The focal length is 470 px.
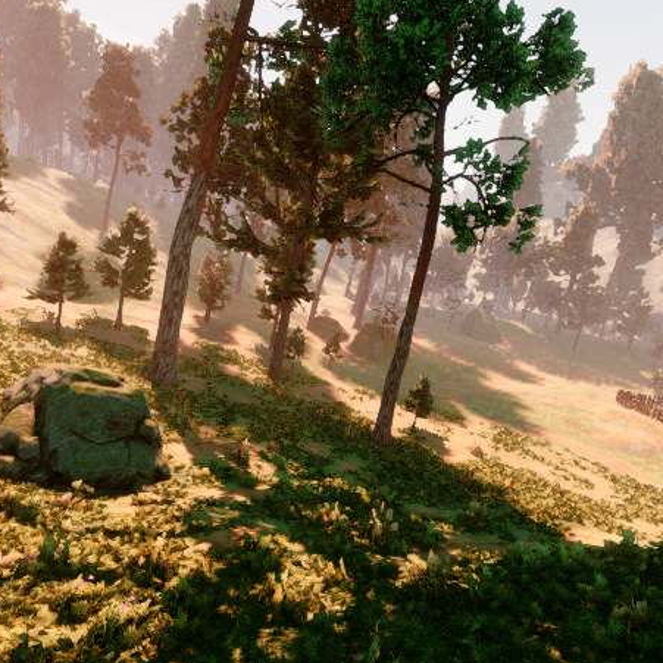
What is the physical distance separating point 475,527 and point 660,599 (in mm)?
6997

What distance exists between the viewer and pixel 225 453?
1615cm

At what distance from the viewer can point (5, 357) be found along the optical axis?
1867cm

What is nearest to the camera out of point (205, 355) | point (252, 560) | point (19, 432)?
point (252, 560)

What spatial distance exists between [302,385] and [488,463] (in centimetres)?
1498

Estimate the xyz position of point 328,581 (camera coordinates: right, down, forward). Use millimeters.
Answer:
(-48, 3882, 7424)

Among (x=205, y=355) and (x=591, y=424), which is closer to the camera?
(x=205, y=355)

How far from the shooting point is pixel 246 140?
3698 cm

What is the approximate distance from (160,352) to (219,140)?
19083mm

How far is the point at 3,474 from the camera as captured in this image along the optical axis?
1052 cm

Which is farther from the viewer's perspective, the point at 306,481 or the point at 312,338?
the point at 312,338

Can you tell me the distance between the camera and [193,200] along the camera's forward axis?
23440mm

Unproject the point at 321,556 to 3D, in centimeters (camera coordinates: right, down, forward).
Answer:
(-19, 403, 855)

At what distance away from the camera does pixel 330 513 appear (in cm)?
1072

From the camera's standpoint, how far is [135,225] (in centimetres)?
3334

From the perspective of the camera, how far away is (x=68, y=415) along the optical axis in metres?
11.3

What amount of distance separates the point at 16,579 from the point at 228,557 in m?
3.00

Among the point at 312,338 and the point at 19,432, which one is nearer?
the point at 19,432

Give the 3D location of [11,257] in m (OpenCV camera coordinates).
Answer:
(-29.20, -6.71, 42.81)

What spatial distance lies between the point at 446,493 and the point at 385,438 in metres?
5.92

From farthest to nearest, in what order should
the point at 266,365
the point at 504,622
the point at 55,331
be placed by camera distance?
the point at 266,365
the point at 55,331
the point at 504,622

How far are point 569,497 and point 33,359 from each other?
82.6 feet

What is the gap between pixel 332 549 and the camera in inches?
345
